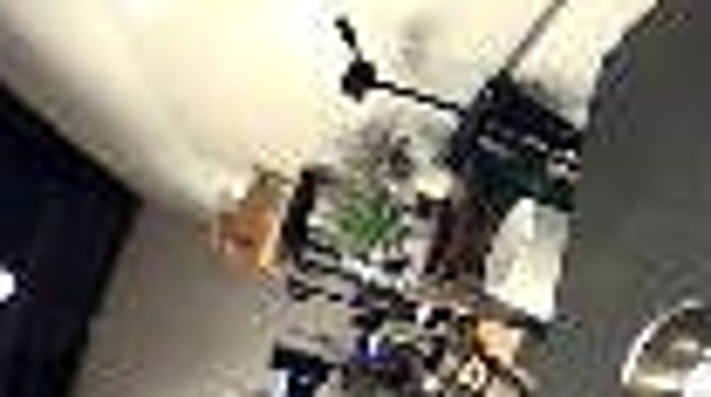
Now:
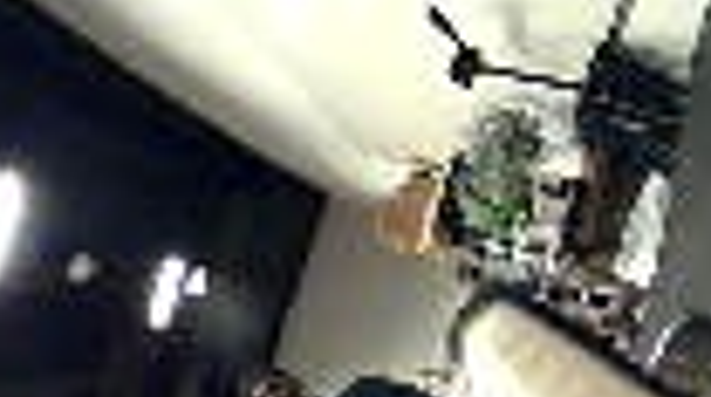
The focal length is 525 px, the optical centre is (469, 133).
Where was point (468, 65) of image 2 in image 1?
[360, 78]
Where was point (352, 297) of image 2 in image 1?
[170, 307]
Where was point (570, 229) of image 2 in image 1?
[438, 254]
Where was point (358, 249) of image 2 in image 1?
[174, 259]
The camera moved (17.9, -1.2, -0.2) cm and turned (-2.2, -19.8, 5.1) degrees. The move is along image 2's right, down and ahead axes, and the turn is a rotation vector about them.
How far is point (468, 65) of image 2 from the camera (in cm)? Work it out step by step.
Same point in image 1: (360, 78)
Lens distortion: small
With the camera's turn undone = (360, 78) rotated by (2.2, 19.8, -5.1) degrees = (538, 60)
Parallax in x = 538 - 468 = 70 px
Pixels from centre = 538 - 469 = 69 px
Depth = (focal length * move right - pixels from centre * move ahead) / parallax = (525 * 17.9 - 69 * (-0.2)) / 70 = (9397.5 - (-13.8)) / 70 = 9411.3 / 70 = 134.4 cm
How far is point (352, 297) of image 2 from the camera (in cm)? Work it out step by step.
Same point in image 1: (170, 307)
Lens distortion: too large to triangulate
Depth by eye ~ 683.2 cm
